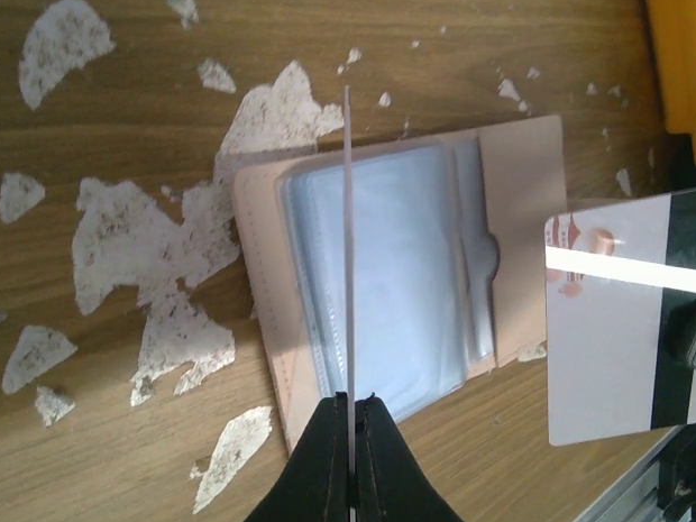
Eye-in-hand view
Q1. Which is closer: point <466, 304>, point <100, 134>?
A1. Point <100, 134>

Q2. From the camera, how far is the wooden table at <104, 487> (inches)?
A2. Roughly 4.7 in

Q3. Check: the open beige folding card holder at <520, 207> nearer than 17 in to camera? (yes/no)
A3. Yes

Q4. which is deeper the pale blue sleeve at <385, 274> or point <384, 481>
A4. The pale blue sleeve at <385, 274>

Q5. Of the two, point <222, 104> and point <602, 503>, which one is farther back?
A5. Point <602, 503>

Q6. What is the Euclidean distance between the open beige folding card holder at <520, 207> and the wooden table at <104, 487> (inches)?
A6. Roughly 7.2 in

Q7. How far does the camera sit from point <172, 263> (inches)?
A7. Roughly 4.8 in

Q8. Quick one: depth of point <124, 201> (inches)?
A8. Roughly 4.4 in

